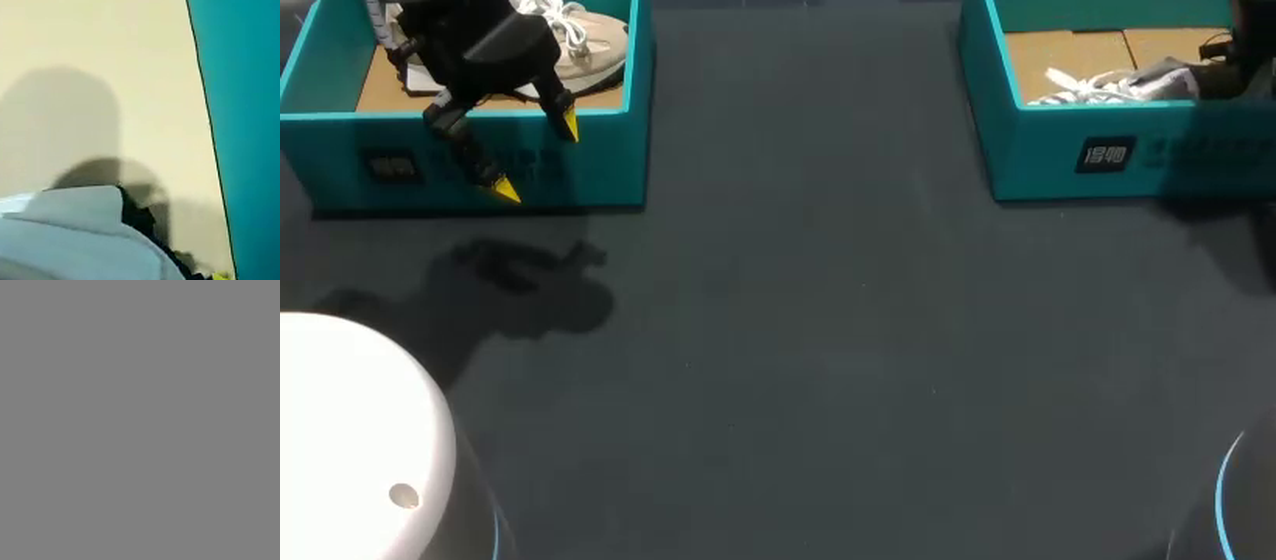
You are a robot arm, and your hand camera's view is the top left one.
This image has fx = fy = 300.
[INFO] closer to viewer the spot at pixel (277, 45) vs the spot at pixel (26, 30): The spot at pixel (277, 45)
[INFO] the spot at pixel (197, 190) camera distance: 0.188 m
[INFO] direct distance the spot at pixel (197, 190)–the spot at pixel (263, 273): 0.068 m
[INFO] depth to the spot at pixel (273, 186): 0.133 m
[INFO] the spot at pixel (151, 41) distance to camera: 0.199 m
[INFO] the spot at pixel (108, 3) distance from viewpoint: 0.198 m
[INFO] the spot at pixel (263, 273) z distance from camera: 0.146 m
